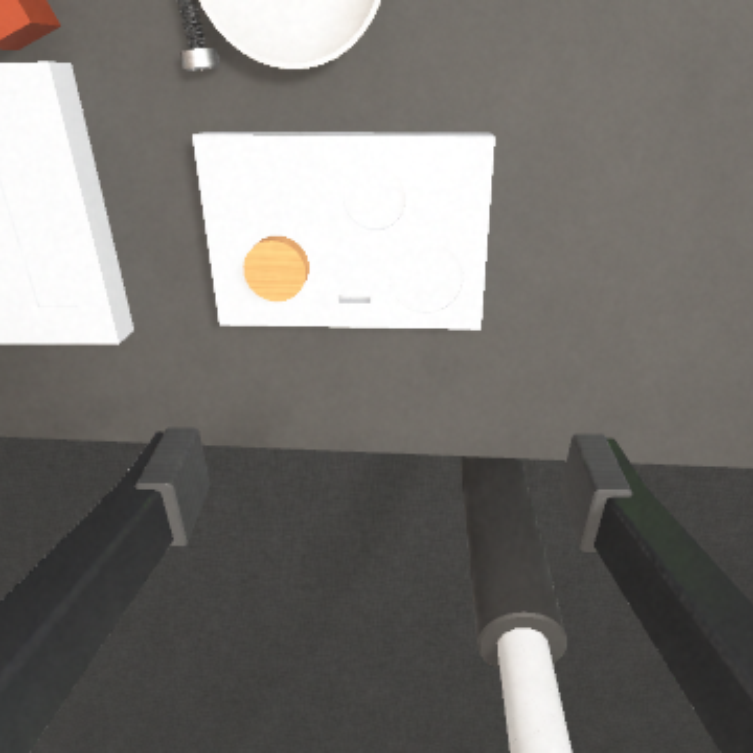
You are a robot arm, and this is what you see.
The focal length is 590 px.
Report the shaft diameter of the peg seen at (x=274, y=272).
roughly 4.3 centimetres
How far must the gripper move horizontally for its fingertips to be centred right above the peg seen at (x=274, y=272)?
roughly 9.8 centimetres
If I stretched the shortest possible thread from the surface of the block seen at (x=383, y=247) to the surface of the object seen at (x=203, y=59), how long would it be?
roughly 3.7 centimetres
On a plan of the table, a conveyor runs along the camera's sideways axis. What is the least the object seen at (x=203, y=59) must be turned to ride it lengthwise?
roughly 83°
